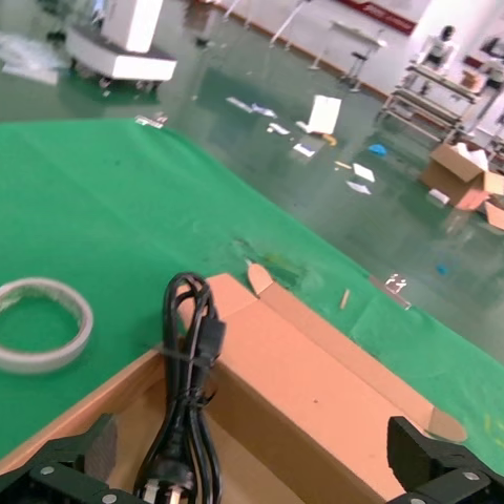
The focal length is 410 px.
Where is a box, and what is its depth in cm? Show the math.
Position in the image: (452, 173)
Opposite edges: (430, 163), (488, 197)
Apparent span = √((488 − 430)² + (197 − 163)²) = 67 px
Actual span ≈ 59.3 cm
Depth = focal length × actual span / apparent span = 410 × 59.3 / 67 = 362.9 cm
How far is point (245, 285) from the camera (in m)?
0.512
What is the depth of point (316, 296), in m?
0.554
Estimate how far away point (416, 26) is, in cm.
621.4
